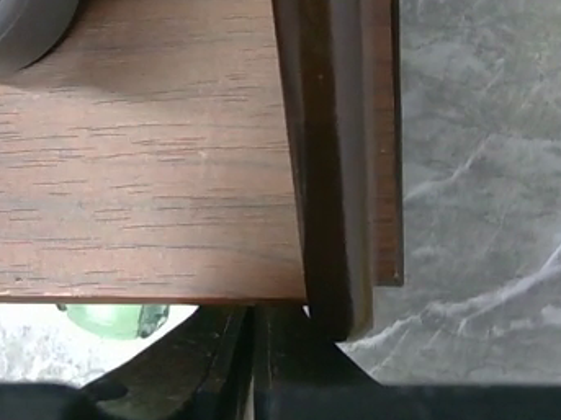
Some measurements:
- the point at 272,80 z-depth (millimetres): 90
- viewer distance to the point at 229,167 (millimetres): 92
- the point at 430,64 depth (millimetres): 170
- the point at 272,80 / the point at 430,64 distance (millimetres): 92
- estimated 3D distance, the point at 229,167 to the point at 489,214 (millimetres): 102
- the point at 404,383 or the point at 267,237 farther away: point at 404,383
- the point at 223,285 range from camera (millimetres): 95
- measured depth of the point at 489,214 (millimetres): 172
